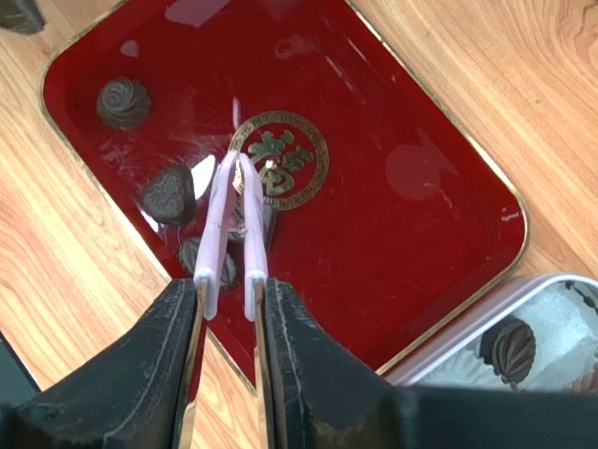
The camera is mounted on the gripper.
The distance from the camera to the red tray at (397, 168) is 0.342 m.
The distance between the camera and the tin at (564, 283) comes out to 0.304 m.
Straight-line distance, the red tray at (397, 168) to the chocolate at (169, 192): 0.123 m.
